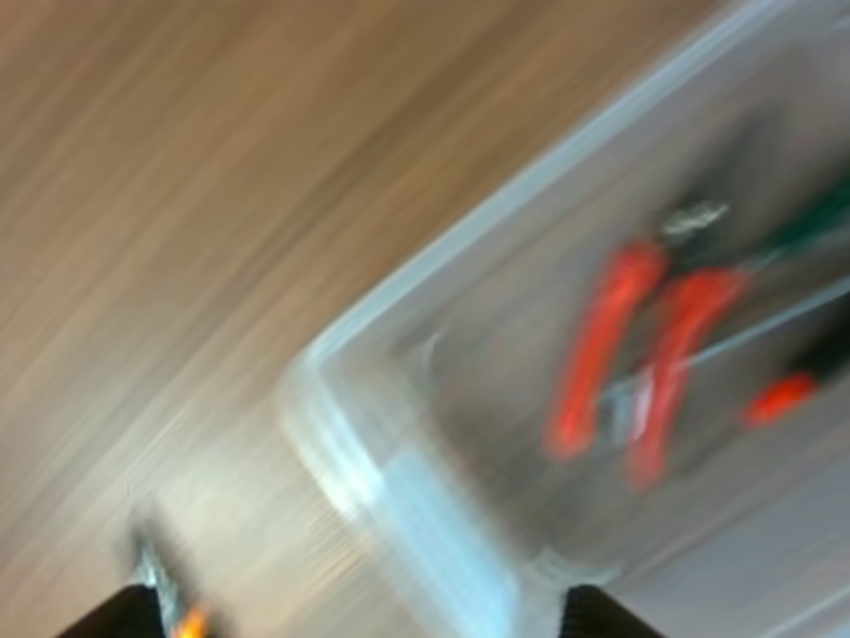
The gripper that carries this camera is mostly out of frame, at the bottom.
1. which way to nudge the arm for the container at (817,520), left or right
Right.
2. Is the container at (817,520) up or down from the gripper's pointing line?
Down.
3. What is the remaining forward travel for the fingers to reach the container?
Roughly 17.1 centimetres.
